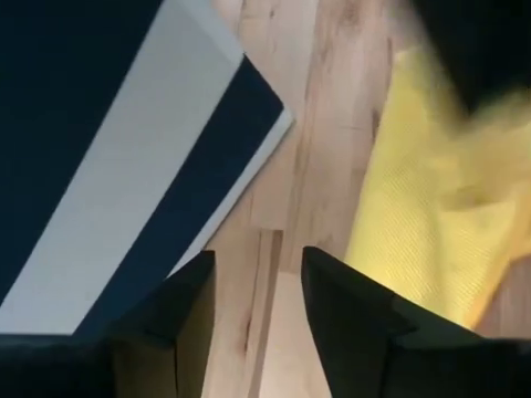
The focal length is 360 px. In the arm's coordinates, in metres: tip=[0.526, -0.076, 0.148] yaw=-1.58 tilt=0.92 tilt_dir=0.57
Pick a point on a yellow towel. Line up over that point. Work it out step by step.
Yellow towel: at (471, 194)
Where the gripper would land: (385, 304)
Error right in the picture ≈ 0.057 m
Error up in the picture ≈ 0.059 m
Picture right, in the arm's axes = (cos(yaw), sin(yaw)) = (cos(-1.58), sin(-1.58)) = (-0.009, -1.000)
Picture up, in the arm's axes = (-sin(yaw), cos(yaw)) = (1.000, -0.009)
Move = error right × picture right + error up × picture up = 0.057 × (-0.009, -1.000) + 0.059 × (1.000, -0.009) = (0.058, -0.058) m
New position = tip + move = (0.526, -0.076) + (0.058, -0.058) = (0.584, -0.134) m
Distance to move = √(0.058² + (-0.058)²) = 0.082 m
Lined up before moving (within 0.02 m)? 0.082 ≥ 0.02, so no
